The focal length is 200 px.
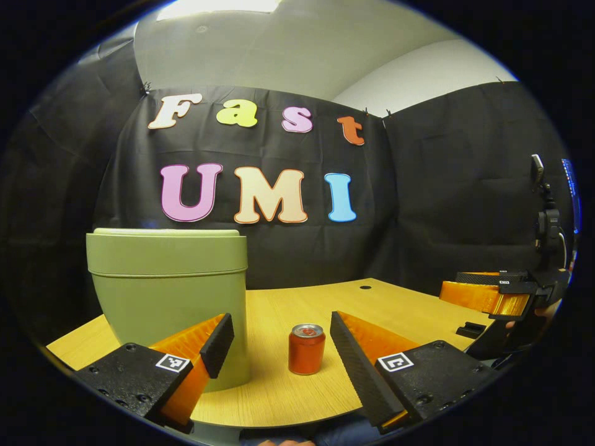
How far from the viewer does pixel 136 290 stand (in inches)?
5.06

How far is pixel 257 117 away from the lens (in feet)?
3.01

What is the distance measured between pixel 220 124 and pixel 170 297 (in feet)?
3.29

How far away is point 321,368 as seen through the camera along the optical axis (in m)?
0.26

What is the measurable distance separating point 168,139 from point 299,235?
861 mm

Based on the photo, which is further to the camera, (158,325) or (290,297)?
(290,297)

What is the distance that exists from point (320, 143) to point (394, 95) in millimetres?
975

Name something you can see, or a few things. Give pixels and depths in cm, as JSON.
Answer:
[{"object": "green garbage bin", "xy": [170, 291], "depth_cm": 15.1}, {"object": "wooden desk", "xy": [383, 310], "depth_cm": 50.8}, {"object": "red pop can", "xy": [307, 349], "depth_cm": 22.7}]

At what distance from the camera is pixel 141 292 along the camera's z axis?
0.13 meters

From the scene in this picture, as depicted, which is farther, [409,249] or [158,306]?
[409,249]

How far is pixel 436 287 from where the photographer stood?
719 mm

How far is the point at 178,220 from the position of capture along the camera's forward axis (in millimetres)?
732

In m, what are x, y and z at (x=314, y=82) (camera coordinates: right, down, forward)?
(0.240, -1.876, 1.725)

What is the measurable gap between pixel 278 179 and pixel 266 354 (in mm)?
802

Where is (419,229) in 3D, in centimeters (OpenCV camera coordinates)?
(62.9, 3.5, 86.9)

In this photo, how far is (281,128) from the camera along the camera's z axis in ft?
3.11

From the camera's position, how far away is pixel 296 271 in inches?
34.64

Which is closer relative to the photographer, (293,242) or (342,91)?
(293,242)
